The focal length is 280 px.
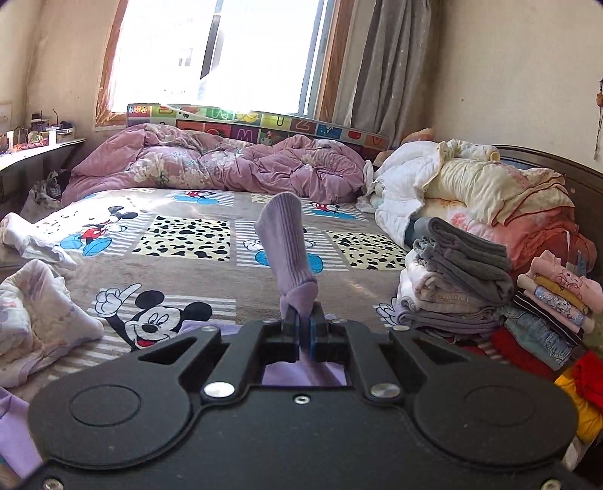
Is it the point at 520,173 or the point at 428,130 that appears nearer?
the point at 520,173

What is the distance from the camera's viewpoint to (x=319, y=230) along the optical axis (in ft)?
3.372

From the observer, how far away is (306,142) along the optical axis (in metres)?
1.595

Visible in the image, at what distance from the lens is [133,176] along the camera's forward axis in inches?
45.99

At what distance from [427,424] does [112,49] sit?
2.093 m

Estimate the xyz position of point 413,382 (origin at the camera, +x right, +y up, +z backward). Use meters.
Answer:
(0.032, -0.041, -0.070)

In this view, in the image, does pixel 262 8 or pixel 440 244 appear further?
pixel 262 8

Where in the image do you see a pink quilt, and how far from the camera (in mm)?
(226, 162), 1367 mm

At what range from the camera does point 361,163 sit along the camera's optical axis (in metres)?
1.535

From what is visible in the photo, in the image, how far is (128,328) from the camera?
0.406m

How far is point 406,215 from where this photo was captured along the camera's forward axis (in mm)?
1030

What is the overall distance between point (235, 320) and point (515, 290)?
1.977ft

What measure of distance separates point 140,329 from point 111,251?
334 millimetres

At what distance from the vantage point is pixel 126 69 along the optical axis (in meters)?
1.283

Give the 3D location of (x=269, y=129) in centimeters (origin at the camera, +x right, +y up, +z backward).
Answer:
(-20.4, 69.5, -162.1)

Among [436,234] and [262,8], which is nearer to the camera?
[436,234]

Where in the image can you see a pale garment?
[38,320]

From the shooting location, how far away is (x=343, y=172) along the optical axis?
4.836 feet

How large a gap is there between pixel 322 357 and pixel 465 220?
0.845 meters

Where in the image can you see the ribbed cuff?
(288,245)
